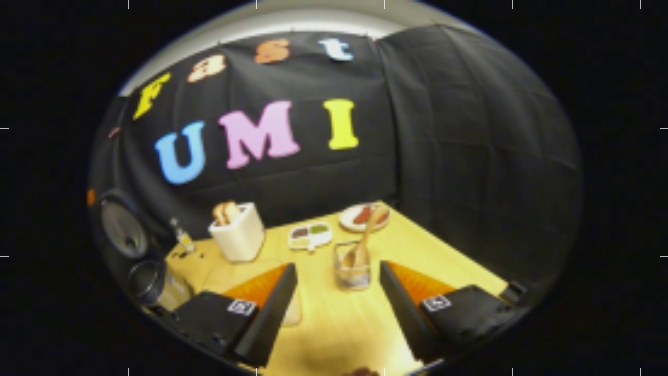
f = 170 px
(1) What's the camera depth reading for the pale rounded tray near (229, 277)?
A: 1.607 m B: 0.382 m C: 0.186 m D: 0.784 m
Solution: B: 0.382 m
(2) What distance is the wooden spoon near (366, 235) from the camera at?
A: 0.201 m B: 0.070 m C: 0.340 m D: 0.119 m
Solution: C: 0.340 m
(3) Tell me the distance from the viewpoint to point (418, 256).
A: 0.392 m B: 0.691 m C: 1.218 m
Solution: A: 0.392 m
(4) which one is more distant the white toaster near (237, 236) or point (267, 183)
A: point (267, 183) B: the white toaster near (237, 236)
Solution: A: point (267, 183)
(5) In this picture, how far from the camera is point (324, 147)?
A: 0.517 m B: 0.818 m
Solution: B: 0.818 m
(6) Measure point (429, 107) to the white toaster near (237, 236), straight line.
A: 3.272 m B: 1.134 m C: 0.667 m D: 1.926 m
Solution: B: 1.134 m
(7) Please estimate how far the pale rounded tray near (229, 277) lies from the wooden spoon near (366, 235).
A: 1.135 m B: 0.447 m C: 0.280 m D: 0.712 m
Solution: B: 0.447 m
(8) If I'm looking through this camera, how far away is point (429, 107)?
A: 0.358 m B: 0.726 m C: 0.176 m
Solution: B: 0.726 m
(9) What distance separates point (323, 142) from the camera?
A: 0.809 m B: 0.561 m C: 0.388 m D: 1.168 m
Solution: A: 0.809 m
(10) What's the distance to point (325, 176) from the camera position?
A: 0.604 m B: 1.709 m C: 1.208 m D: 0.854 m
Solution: D: 0.854 m
